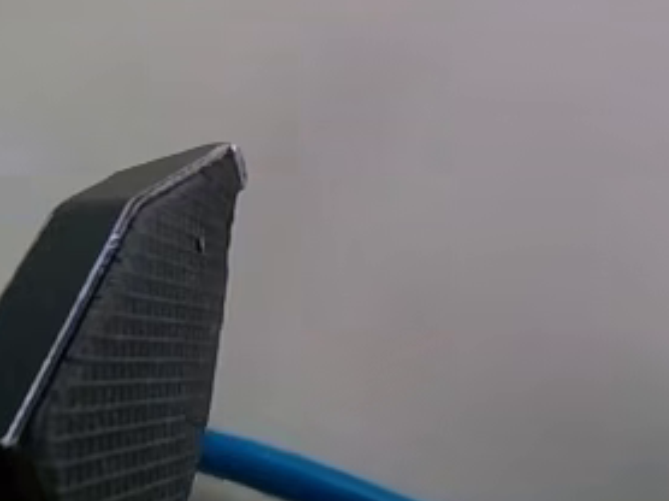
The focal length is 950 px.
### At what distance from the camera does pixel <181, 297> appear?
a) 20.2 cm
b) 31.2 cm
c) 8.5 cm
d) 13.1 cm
c) 8.5 cm

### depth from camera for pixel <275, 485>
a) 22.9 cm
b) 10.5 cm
b) 10.5 cm

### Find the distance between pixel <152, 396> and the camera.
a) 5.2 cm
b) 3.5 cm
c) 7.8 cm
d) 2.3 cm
c) 7.8 cm

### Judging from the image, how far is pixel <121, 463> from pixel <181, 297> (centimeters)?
1.7 cm

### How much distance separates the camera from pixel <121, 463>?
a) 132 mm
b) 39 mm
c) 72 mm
c) 72 mm

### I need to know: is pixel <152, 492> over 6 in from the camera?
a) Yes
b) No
b) No

